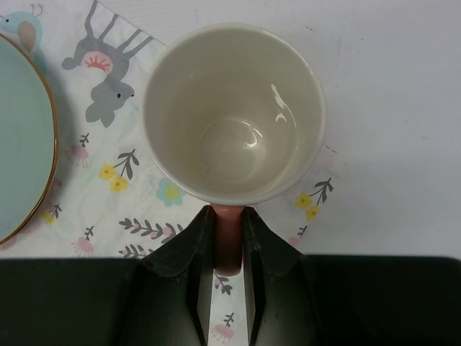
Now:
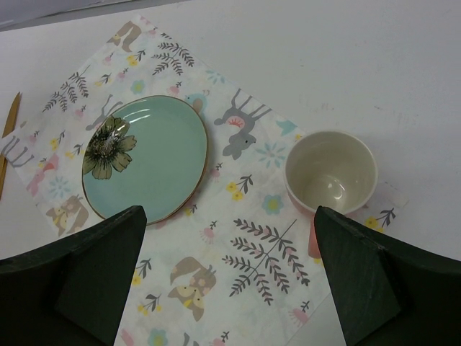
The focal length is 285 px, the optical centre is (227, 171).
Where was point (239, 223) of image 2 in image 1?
[128, 225]
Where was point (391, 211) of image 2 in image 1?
[328, 182]
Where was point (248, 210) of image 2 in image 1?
[139, 204]
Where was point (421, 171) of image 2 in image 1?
[365, 124]
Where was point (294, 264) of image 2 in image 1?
hidden
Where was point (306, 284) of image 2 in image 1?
[228, 292]
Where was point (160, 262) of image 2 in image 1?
hidden
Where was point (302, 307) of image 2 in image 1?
[226, 321]
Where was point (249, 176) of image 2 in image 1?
[132, 153]
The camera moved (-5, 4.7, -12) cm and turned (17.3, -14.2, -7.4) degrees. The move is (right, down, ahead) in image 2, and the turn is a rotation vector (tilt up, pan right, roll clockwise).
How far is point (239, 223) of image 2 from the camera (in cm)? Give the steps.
In image 1: (128, 225)
Lens distortion: small
Without the rotation = (128, 225) rotated by (-17.3, 14.2, 7.4) degrees = (185, 307)
Shift in y = 307 − 223 = 84 px
Pixels from centre = 307 − 171 = 136 px
Depth = (focal length × move down − pixels from centre × move ahead) / shift = (285 × 4.7 − 136 × (-12)) / 84 = (1339.5 − (-1632)) / 84 = 2971.5 / 84 = 35.4 cm
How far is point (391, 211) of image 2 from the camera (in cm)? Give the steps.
In image 1: (328, 182)
Lens distortion: small
Without the rotation = (328, 182) rotated by (-17.3, 14.2, 7.4) degrees = (420, 302)
Shift in y = 302 − 211 = 91 px
Pixels from centre = 302 − 171 = 131 px
Depth = (focal length × move down − pixels from centre × move ahead) / shift = (285 × 4.7 − 131 × (-12)) / 91 = (1339.5 − (-1572)) / 91 = 2911.5 / 91 = 32.0 cm
